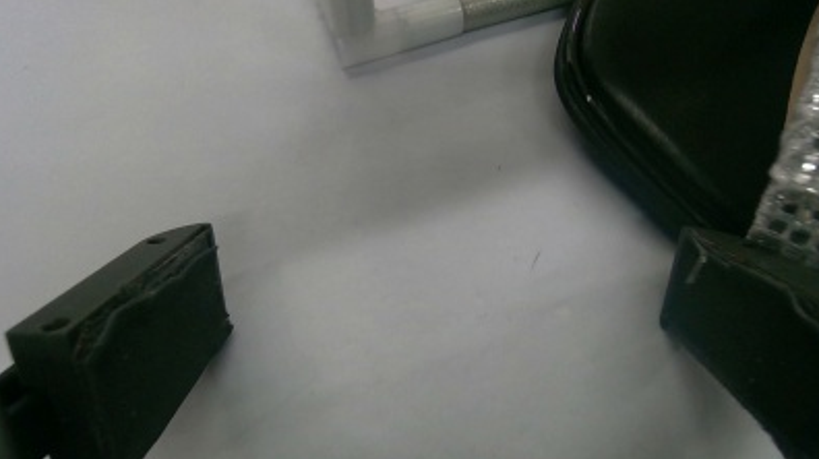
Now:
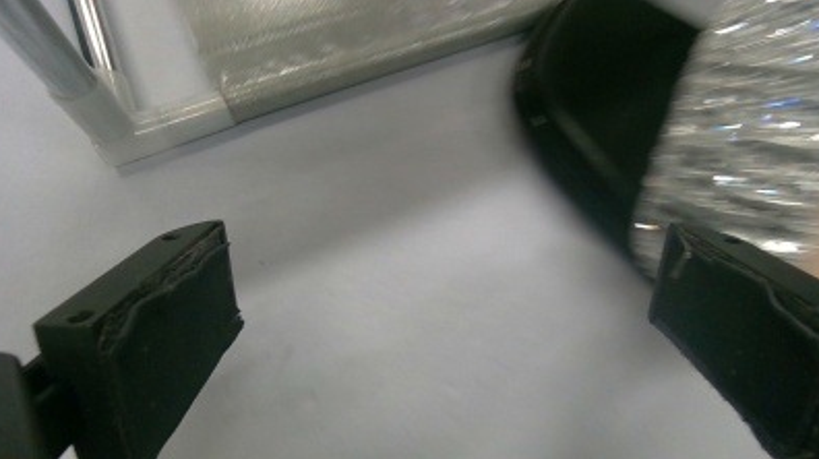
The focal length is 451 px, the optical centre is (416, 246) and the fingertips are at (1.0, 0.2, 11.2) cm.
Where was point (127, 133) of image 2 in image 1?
[369, 29]
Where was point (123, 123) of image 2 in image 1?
[370, 16]
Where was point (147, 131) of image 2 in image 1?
[386, 30]
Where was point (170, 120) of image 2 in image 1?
[409, 21]
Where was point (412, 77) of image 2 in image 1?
out of view
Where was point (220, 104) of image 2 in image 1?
[456, 7]
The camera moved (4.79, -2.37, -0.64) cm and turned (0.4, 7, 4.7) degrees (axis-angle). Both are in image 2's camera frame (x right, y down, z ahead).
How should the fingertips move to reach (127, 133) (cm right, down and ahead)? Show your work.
Same point in image 1: (369, 29)
Lens distortion: small
With the camera's turn undone = (369, 29) rotated by (-0.4, -7, -4.7) degrees = (295, 35)
Shift in x = 295 - 127 = 168 px
Pixels from centre = 295 - 416 = -121 px
Depth = (focal length * move right - pixels from centre * move ahead) / shift = (451 * 4.79 - (-121) * (-0.64)) / 168 = (2160.29 - 77.44) / 168 = 2082.85 / 168 = 12.4 cm
Right of the camera = (x - centre x) * depth / focal length = (127 - 416) * 12.4 / 451 = -7.9 cm
Down from the camera = (y - centre y) * depth / focal length = (133 - 246) * 12.4 / 451 = -3.1 cm
From the fingertips = (right, down, depth) - fingertips = (-7.9, -3.1, 12.4) - (1.0, 0.2, 11.2) = (-8.9, -3.3, 1.2) cm
Between the fingers? no
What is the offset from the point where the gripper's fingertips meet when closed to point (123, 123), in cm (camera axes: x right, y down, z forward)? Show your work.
Same point in image 1: (370, 16)
Lens distortion: small
With the camera's turn undone = (370, 16) rotated by (-0.4, -7, -4.7) degrees = (295, 22)
Shift in x = 295 - 123 = 172 px
Pixels from centre = 295 - 416 = -121 px
Depth = (focal length * move right - pixels from centre * move ahead) / shift = (451 * 4.79 - (-121) * (-0.64)) / 172 = (2160.29 - 77.44) / 172 = 2082.85 / 172 = 12.1 cm
Right of the camera ~ -8.0 cm
Down from the camera ~ -3.4 cm
From the fingertips = (right, down, depth) - fingertips = (-8.0, -3.4, 12.1) - (1.0, 0.2, 11.2) = (-9.0, -3.6, 0.9) cm
Between the fingers? no
